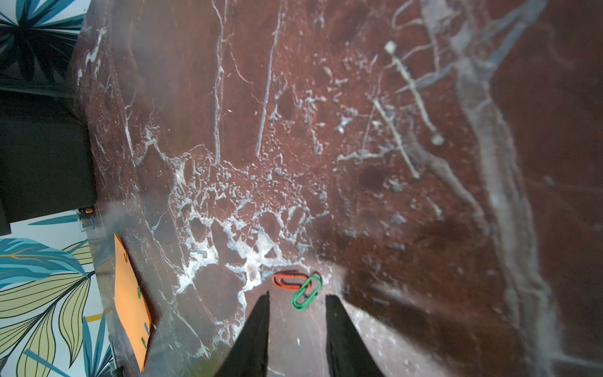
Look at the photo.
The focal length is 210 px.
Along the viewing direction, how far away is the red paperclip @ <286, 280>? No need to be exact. 12 centimetres
